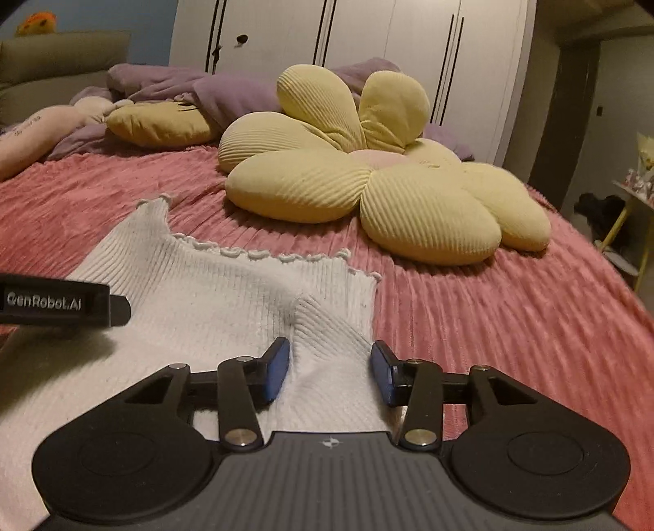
Question: I'd like to know which is nearer the camera: the spot at <208, 39> or the spot at <509, 174>.
Answer: spot at <509, 174>

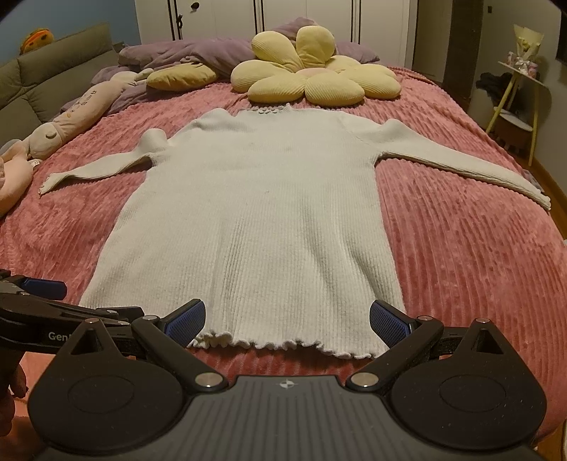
Question: I'd like to know which is nearer the camera: the spot at <205, 446> or the spot at <190, 90>.
Answer: spot at <205, 446>

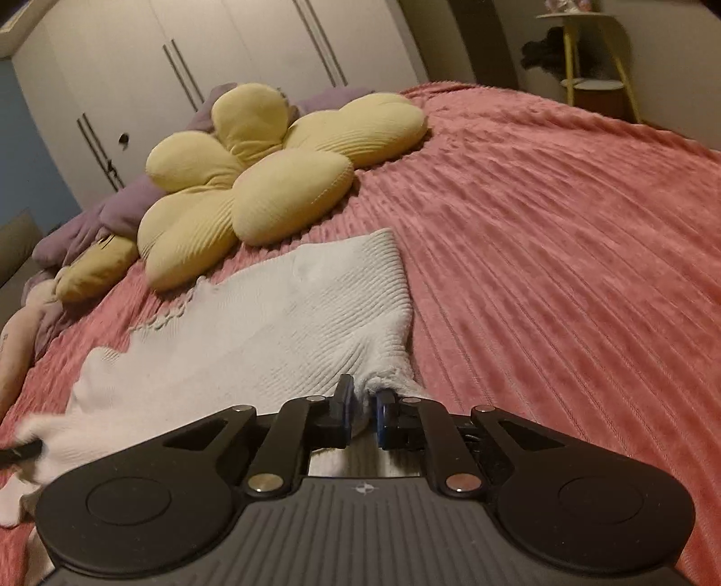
Question: I'd like to know which is nearer the camera: the spot at <315, 120> or the spot at <454, 293>.
Answer: spot at <454, 293>

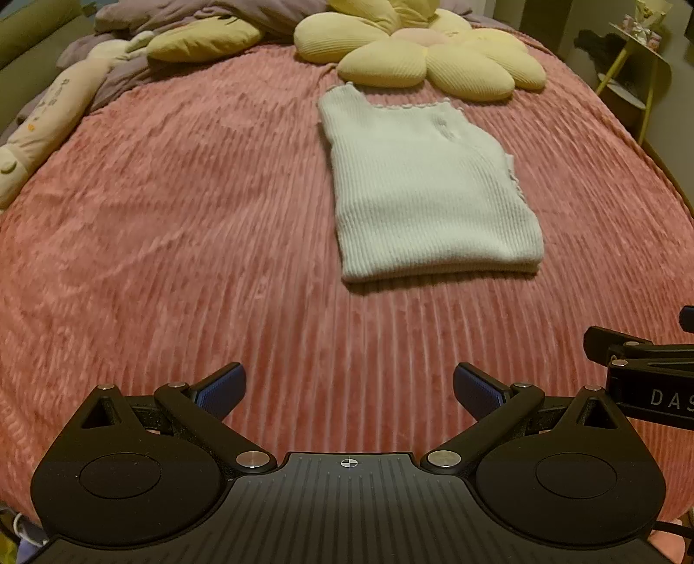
Question: I'd like to know which is nearer the camera: the spot at <316, 16> or the spot at <231, 292>.
Answer: spot at <231, 292>

